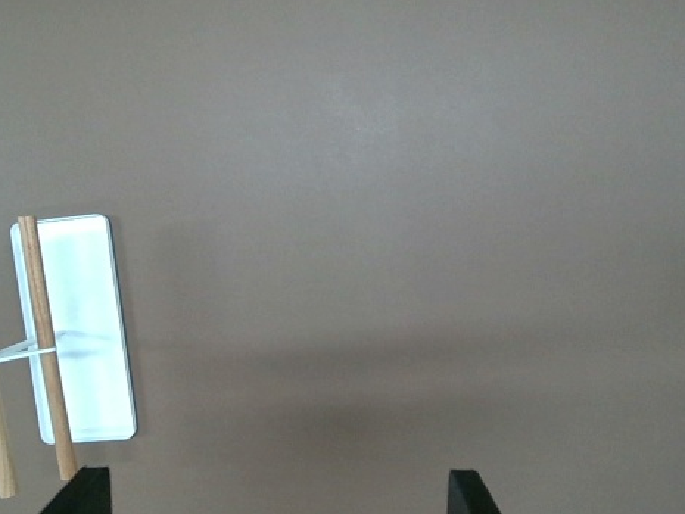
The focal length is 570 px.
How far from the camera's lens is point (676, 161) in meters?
0.543

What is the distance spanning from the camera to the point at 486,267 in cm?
56.1

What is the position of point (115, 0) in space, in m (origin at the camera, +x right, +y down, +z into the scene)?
(-0.226, -0.256, 0.560)

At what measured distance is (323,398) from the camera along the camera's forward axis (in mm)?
581

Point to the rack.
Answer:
(65, 345)

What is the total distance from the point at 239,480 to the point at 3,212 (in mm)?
377

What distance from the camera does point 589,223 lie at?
55.2 centimetres

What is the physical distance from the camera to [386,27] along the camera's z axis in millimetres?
548

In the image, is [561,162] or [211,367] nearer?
[561,162]

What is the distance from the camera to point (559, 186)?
1.808ft

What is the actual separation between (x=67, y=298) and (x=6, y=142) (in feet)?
0.571

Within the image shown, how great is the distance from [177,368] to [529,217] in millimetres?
386

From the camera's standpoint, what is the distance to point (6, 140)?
57.9cm

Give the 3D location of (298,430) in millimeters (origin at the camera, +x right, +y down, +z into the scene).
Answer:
(-46, 180, 586)

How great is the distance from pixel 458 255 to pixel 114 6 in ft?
1.385

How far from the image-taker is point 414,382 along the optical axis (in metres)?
0.575

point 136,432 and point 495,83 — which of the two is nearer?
point 495,83
